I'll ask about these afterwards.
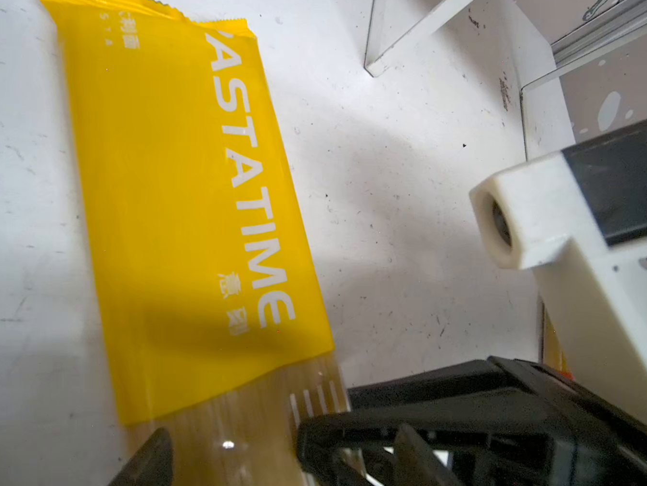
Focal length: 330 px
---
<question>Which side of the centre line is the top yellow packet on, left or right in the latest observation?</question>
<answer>left</answer>
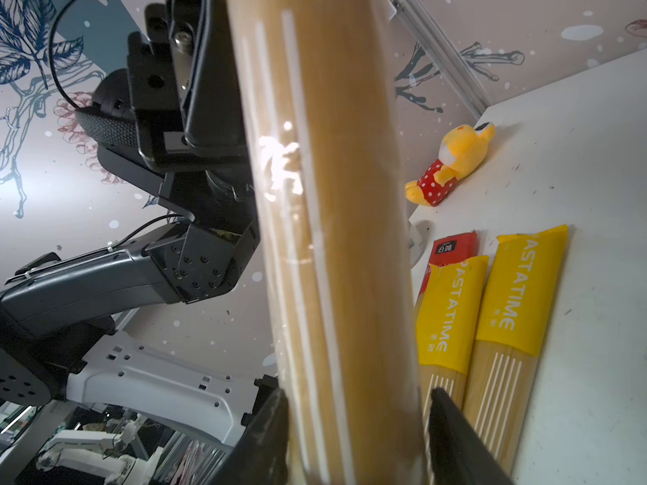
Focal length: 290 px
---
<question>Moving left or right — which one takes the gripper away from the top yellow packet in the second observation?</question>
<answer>left</answer>
